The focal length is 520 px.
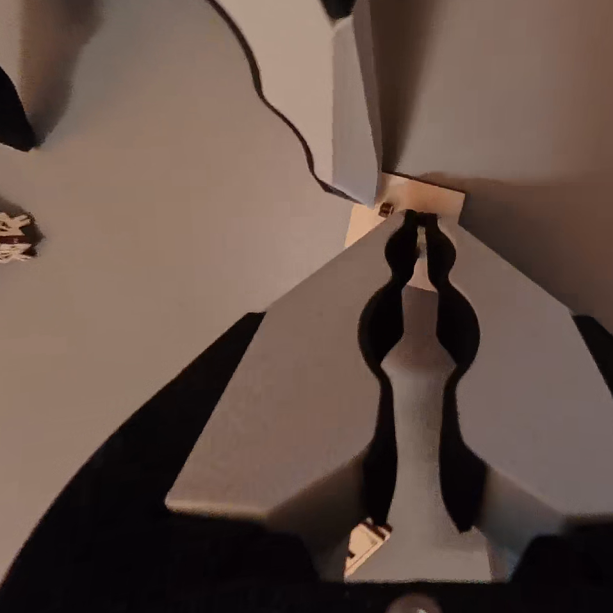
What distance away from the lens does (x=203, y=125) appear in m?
0.163

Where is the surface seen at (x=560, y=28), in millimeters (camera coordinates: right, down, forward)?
(68, -75, 122)

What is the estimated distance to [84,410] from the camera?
0.214m

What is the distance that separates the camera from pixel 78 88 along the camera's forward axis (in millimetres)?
171

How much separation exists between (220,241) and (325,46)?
0.296ft

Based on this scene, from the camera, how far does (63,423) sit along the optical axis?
22.0 cm

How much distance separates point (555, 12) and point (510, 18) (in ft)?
0.038

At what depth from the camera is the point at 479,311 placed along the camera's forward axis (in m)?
0.092

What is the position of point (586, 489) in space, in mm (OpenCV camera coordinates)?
(36, 24, 62)

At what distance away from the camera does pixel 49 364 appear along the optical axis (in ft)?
0.696

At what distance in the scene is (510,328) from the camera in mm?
88

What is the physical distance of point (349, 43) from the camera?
9.4 cm

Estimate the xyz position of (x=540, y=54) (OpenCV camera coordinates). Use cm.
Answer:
(6.4, -6.9, 12.5)

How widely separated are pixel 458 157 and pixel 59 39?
12.3cm

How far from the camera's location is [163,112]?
16.6cm
